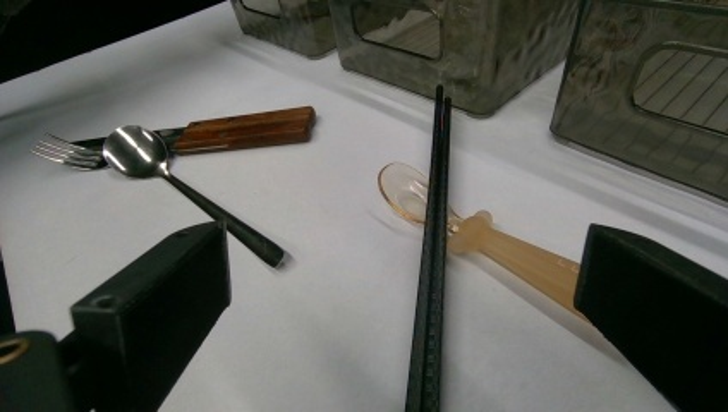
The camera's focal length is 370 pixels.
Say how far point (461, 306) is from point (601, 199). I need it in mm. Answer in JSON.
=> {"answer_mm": 90}
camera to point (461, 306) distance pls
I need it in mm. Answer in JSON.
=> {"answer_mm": 152}
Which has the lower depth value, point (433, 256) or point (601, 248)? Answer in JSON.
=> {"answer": "point (601, 248)"}
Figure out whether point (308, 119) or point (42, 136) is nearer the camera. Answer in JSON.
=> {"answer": "point (308, 119)"}
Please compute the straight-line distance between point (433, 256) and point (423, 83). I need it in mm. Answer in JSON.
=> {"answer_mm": 144}
